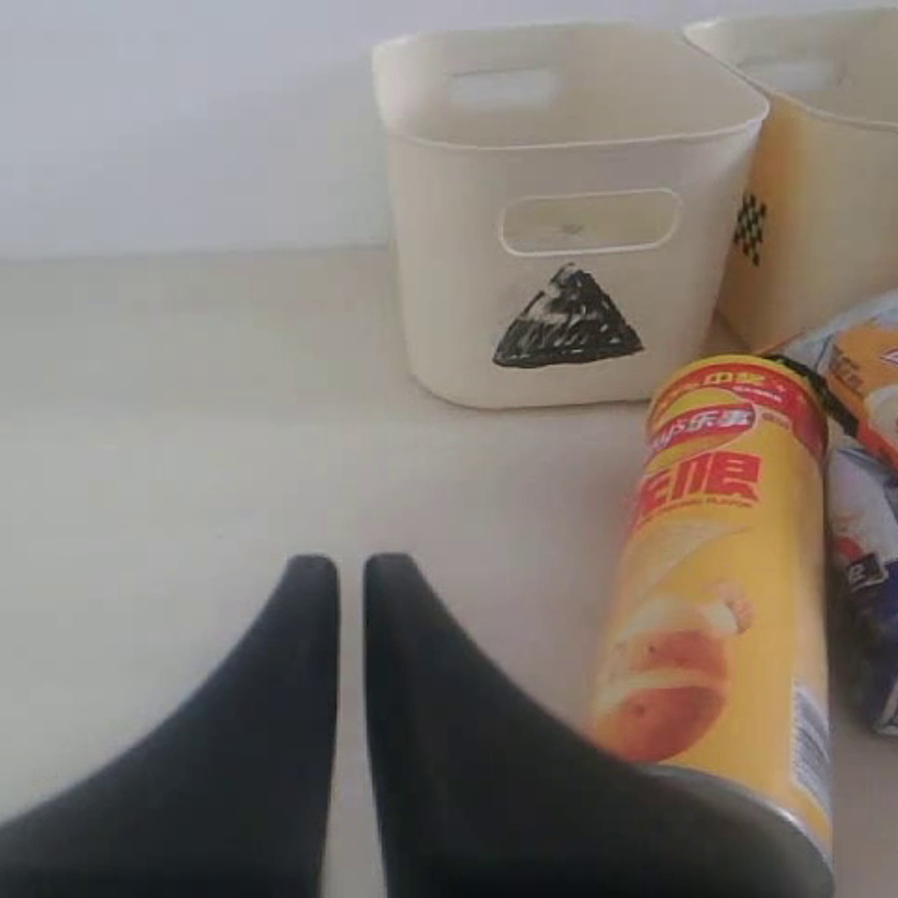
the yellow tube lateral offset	4.1 inches to the right
